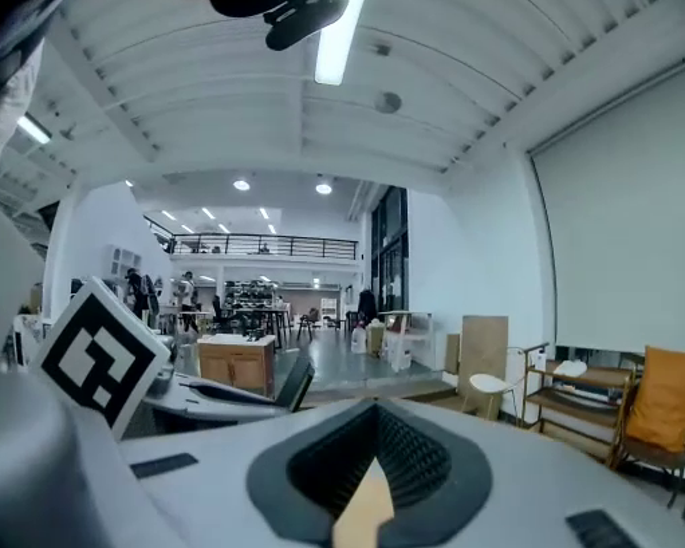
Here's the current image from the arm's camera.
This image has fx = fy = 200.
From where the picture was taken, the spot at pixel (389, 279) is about 475 cm away.
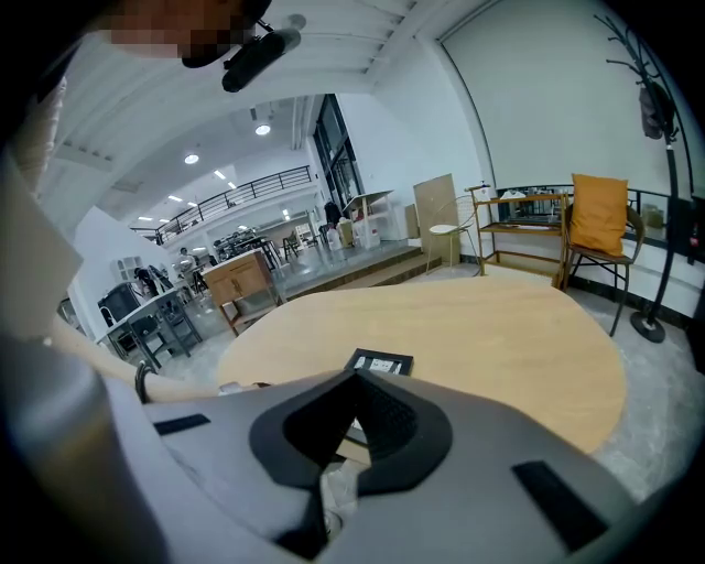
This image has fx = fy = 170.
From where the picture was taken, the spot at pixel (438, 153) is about 142 cm away.
